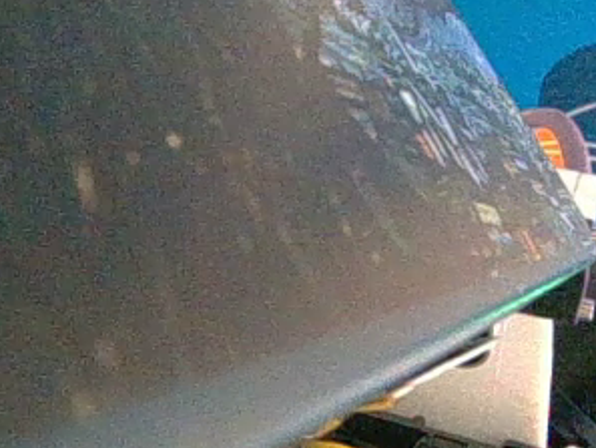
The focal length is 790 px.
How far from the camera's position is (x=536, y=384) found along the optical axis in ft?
0.649

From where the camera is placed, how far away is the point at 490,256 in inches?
4.12

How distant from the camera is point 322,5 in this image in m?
0.096

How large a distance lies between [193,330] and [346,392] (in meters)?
0.016

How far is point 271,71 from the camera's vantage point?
77 millimetres

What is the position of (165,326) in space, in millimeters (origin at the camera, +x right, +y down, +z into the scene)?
(-9, 7, 51)

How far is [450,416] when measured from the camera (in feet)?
0.661

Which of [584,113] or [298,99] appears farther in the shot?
[584,113]

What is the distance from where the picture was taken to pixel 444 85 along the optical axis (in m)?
0.123

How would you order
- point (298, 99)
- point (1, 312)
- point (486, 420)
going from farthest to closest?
point (486, 420) → point (298, 99) → point (1, 312)

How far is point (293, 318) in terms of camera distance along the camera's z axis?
62 millimetres

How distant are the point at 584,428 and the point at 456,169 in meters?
0.169

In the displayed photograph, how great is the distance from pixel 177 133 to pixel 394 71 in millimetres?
54

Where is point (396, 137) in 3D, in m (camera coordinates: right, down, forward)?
(0.012, -0.010, 0.096)

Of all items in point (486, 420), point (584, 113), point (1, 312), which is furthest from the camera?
point (584, 113)

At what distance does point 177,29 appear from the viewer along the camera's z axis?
6.6cm

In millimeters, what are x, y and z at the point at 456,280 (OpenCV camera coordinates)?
(18, 6, 91)

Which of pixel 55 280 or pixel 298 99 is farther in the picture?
pixel 298 99

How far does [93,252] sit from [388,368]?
1.23 inches

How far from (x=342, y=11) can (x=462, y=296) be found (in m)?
0.039

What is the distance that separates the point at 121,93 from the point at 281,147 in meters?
0.019

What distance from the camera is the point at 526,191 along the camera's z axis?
0.135m
